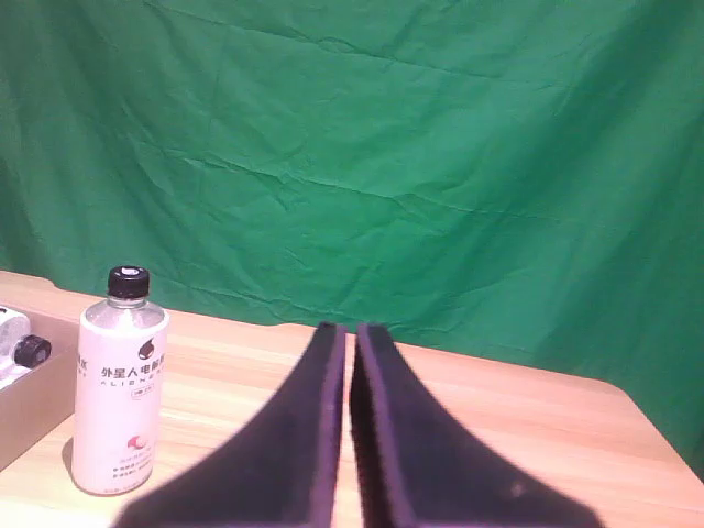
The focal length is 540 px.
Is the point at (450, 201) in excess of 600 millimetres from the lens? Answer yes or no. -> yes
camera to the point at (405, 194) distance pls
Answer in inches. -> I'd estimate 40 inches.
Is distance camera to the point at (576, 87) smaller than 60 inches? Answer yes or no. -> yes
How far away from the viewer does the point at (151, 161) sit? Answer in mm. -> Roughly 1033 millimetres from the viewpoint.
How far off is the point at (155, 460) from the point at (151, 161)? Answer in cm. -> Around 63 centimetres, point to point.
